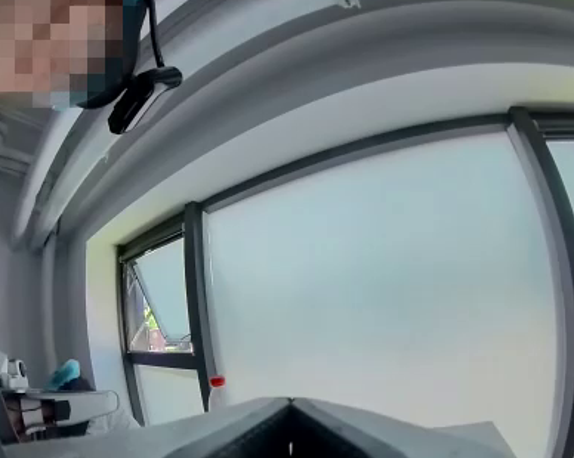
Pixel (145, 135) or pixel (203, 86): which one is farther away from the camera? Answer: pixel (145, 135)
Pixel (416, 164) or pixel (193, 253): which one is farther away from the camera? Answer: pixel (193, 253)
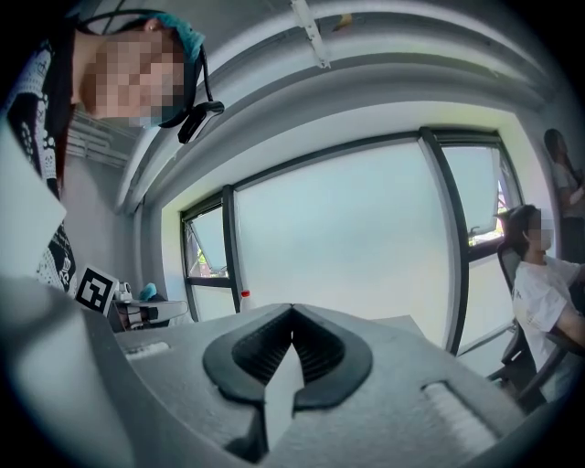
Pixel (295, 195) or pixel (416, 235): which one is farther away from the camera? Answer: pixel (295, 195)
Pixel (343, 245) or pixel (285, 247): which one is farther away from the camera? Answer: pixel (285, 247)
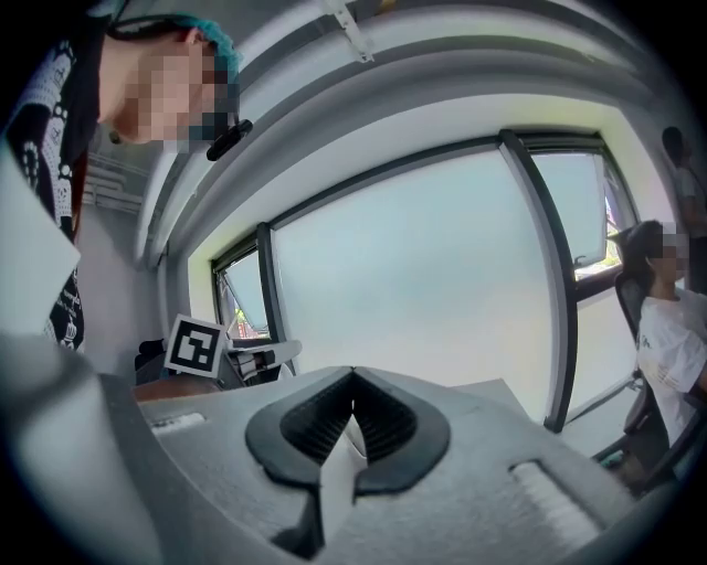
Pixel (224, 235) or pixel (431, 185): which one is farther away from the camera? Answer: pixel (224, 235)
